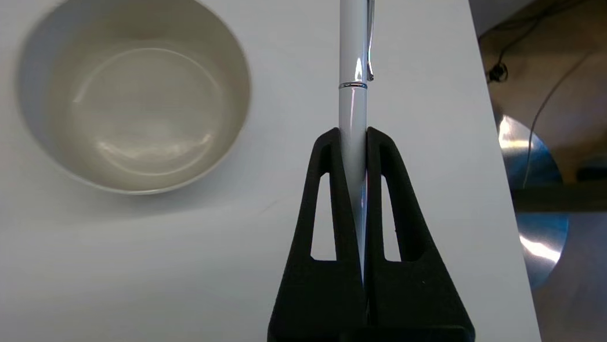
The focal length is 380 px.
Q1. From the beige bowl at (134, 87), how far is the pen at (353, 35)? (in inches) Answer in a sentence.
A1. In the real scene, the beige bowl at (134, 87) and the pen at (353, 35) are separated by 6.6 inches, point to point.

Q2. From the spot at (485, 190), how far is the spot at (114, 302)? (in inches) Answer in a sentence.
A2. In the real scene, the spot at (485, 190) and the spot at (114, 302) are separated by 11.4 inches, point to point.

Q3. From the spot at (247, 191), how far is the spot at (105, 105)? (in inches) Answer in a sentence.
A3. In the real scene, the spot at (247, 191) and the spot at (105, 105) are separated by 4.0 inches, point to point.

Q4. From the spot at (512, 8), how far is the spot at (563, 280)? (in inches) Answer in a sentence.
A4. In the real scene, the spot at (512, 8) and the spot at (563, 280) are separated by 33.2 inches, point to point.

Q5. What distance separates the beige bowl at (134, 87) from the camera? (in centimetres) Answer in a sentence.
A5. Measured from the camera, the beige bowl at (134, 87) is 24.1 centimetres away.

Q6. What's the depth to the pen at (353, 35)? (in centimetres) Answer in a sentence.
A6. The camera is separated from the pen at (353, 35) by 12.9 centimetres.

